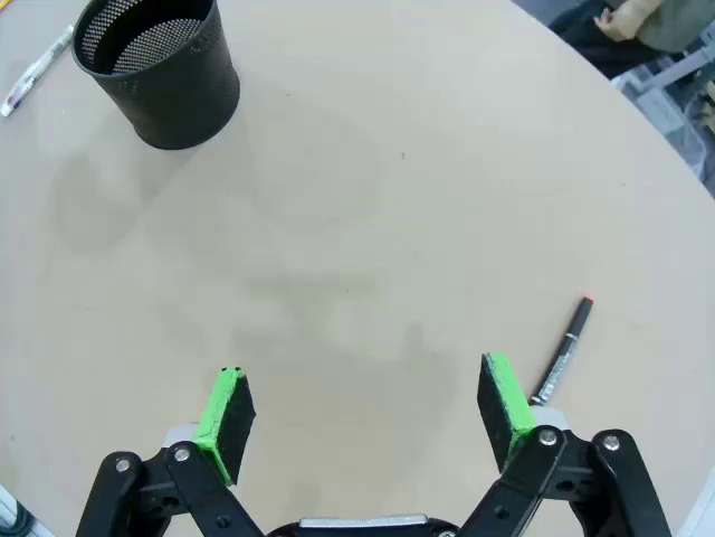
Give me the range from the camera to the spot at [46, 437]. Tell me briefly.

Depth: 20.9cm.

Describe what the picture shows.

A black gripper with bright green-edged fingers is open over a pale table holding a black mesh cup and a couple of pens, with part of a person visible at the upper right.

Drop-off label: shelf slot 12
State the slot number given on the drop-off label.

Slot 12

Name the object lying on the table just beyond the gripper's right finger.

It is a dark pen or marker with a red tip at one end.

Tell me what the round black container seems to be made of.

It seems to be made of black metal mesh.

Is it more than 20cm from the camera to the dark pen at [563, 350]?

Yes.

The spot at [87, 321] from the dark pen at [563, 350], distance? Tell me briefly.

Close to 32.5cm.

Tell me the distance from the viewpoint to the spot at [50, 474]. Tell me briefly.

Maybe 20.6cm.

